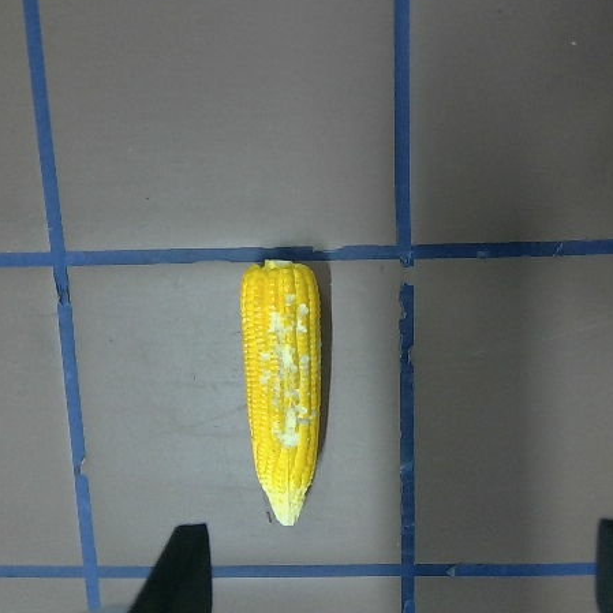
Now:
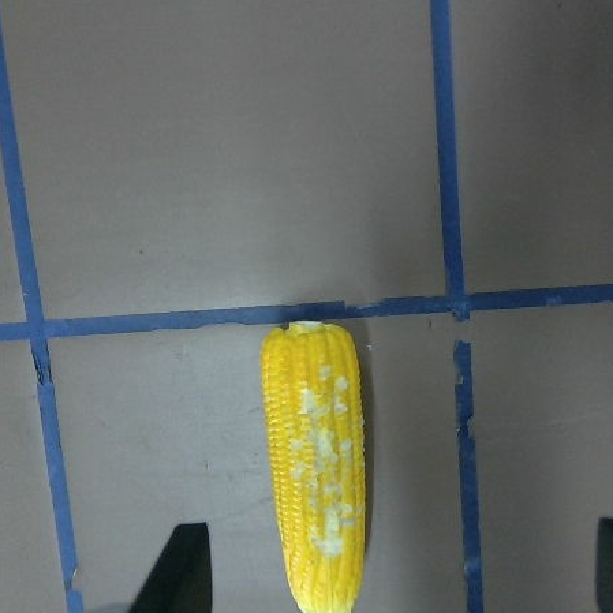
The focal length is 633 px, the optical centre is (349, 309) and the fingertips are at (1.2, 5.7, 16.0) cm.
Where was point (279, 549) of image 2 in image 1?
[249, 445]
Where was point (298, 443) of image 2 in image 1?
[266, 355]
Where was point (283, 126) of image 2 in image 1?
[267, 100]
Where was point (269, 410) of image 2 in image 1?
[245, 329]
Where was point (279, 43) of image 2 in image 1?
[266, 31]
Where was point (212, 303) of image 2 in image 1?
[204, 243]
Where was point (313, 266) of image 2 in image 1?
[287, 217]
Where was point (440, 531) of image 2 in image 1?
[381, 438]
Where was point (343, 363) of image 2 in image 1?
[305, 294]
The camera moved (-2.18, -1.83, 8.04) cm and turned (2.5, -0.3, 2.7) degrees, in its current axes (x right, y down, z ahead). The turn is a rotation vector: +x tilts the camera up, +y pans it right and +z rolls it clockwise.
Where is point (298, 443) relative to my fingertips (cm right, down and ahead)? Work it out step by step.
In image 1: (266, 355)
Lens distortion: small
Without the rotation = (266, 355) rotated by (-2.5, 0.3, -2.7) degrees = (272, 387)
Shift in y = 387 - 443 = -56 px
Pixels from centre = 387 - 309 = 78 px
Depth = (focal length * move down - pixels from centre * move ahead) / shift = (633 * (-1.83) - 78 * 8.04) / (-56) = (-1158.39 - 627.12) / (-56) = -1785.51 / (-56) = 31.9 cm
Right of the camera = (x - centre x) * depth / focal length = (298 - 349) * 31.9 / 633 = -2.6 cm
Down from the camera = (y - centre y) * depth / focal length = (443 - 309) * 31.9 / 633 = 6.8 cm
Offset = (right, down, depth) - fingertips = (-2.6, 6.8, 31.9) - (1.2, 5.7, 16.0) = (-3.8, 1.1, 15.9) cm
If I closed now, would that point be between the fingertips? no
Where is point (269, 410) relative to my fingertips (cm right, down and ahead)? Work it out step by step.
In image 1: (245, 329)
Lens distortion: small
Without the rotation = (245, 329) rotated by (-2.5, 0.3, -2.7) degrees = (250, 361)
Shift in y = 361 - 410 = -49 px
Pixels from centre = 361 - 309 = 52 px
Depth = (focal length * move down - pixels from centre * move ahead) / shift = (633 * (-1.83) - 52 * 8.04) / (-49) = (-1158.39 - 418.08) / (-49) = -1576.47 / (-49) = 32.2 cm
Right of the camera = (x - centre x) * depth / focal length = (269 - 349) * 32.2 / 633 = -4.1 cm
Down from the camera = (y - centre y) * depth / focal length = (410 - 309) * 32.2 / 633 = 5.1 cm
Offset = (right, down, depth) - fingertips = (-4.1, 5.1, 32.2) - (1.2, 5.7, 16.0) = (-5.3, -0.6, 16.2) cm
If I closed now, would that point be between the fingertips? no
